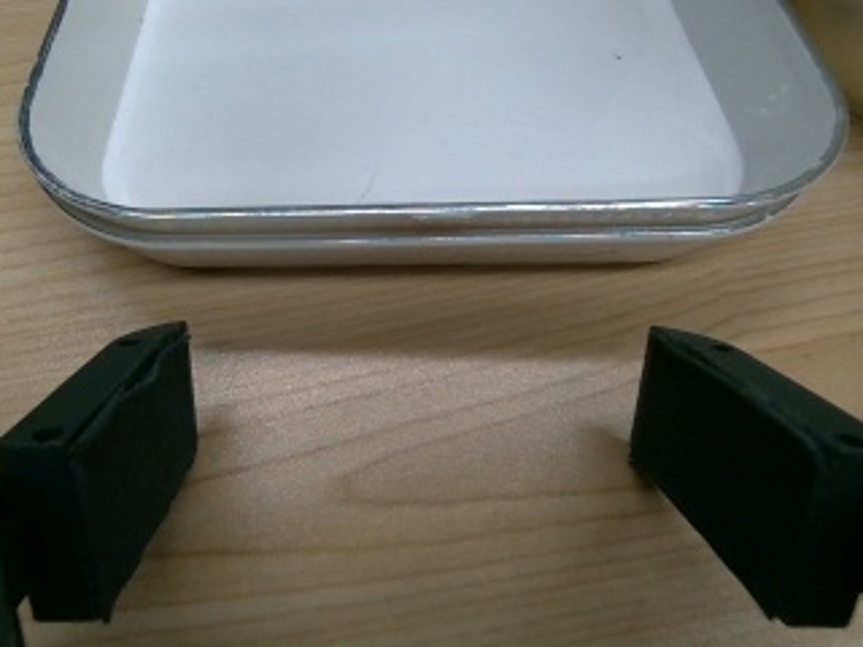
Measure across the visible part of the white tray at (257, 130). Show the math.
Physical size ≈ 14.6 cm
Edges: (22, 132), (842, 132)
Size in pixels = 842 − 22 = 820 px
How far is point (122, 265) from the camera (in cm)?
12.1
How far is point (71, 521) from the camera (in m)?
0.06
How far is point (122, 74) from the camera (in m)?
0.14
